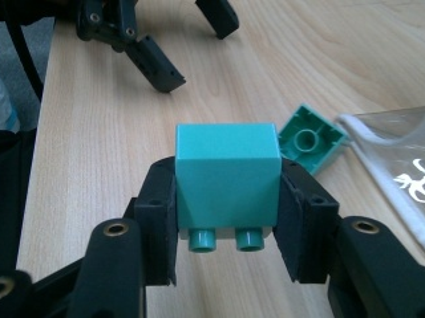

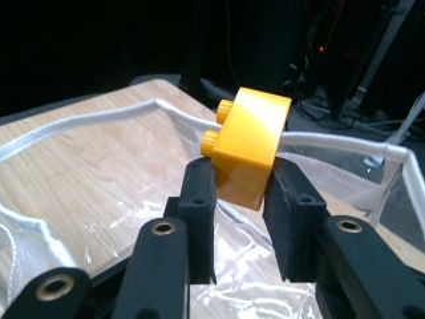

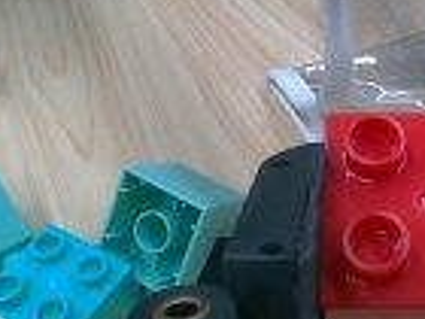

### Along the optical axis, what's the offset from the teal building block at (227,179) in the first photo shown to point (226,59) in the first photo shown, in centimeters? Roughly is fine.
16 cm

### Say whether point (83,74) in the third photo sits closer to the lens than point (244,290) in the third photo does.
nope

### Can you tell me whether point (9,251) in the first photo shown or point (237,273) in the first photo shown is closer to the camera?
point (237,273) in the first photo shown

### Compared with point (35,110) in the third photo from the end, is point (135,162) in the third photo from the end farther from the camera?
nope

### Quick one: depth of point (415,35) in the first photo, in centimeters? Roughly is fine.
29 cm

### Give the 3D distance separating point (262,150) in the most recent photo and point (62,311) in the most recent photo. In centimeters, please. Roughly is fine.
9 cm

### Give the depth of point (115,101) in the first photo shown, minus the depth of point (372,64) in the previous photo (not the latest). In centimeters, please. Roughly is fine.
-160 cm

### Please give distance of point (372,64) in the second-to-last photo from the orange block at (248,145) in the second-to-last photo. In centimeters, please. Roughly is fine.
206 cm

